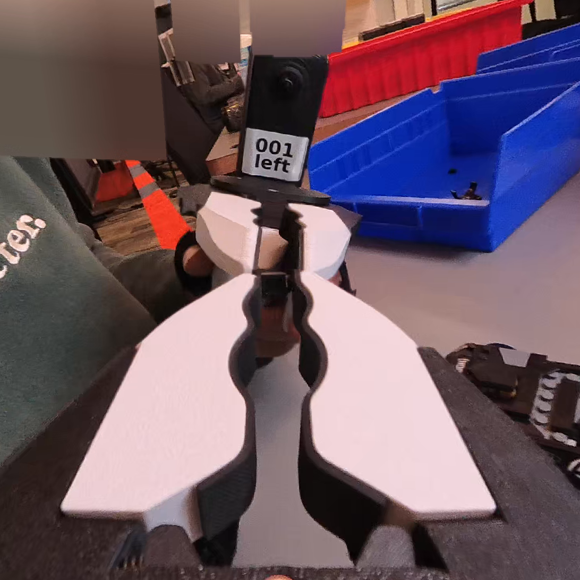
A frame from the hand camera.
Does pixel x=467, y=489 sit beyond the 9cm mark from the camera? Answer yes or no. No.
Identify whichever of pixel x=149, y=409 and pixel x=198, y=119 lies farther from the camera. Pixel x=198, y=119.
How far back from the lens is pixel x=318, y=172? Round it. ~49cm.
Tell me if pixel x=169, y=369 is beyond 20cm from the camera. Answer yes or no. No.
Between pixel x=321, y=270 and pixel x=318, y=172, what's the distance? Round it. ~36cm.
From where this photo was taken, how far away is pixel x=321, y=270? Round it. ~16cm.
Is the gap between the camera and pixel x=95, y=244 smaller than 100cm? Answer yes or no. Yes.
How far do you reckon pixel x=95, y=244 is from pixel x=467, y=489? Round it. ~44cm.
